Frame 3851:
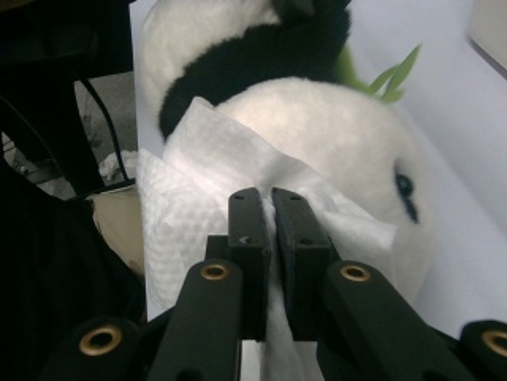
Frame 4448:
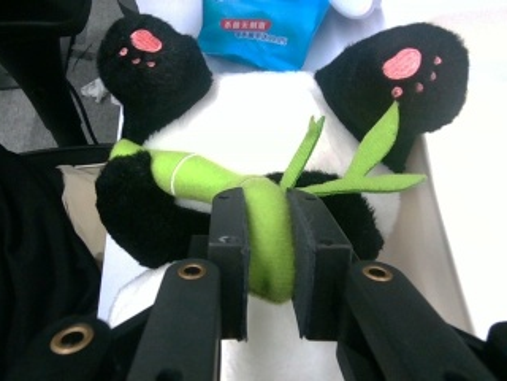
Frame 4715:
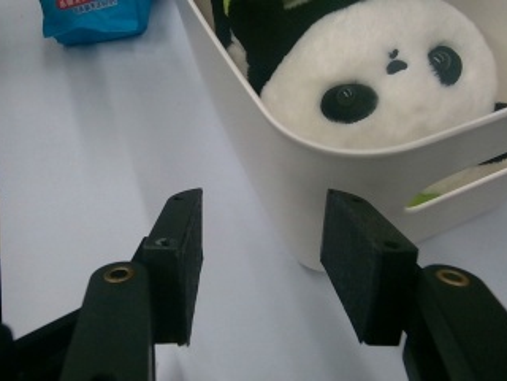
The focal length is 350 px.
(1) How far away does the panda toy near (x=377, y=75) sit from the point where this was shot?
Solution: approx. 17.7 centimetres
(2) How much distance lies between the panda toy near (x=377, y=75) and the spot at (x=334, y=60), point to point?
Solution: approx. 2.3 centimetres
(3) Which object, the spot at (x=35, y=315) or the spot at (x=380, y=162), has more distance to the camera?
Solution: the spot at (x=35, y=315)
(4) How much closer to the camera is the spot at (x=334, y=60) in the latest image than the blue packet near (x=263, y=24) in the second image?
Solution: 14.1 centimetres
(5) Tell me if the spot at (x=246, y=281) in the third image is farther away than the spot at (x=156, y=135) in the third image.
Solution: no
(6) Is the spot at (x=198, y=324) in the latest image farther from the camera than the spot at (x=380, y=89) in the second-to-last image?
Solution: yes
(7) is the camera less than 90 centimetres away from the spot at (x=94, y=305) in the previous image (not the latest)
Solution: yes
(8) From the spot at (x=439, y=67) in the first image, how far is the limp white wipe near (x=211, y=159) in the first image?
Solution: approx. 29.7 centimetres
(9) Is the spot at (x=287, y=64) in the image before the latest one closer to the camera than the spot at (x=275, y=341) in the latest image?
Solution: no
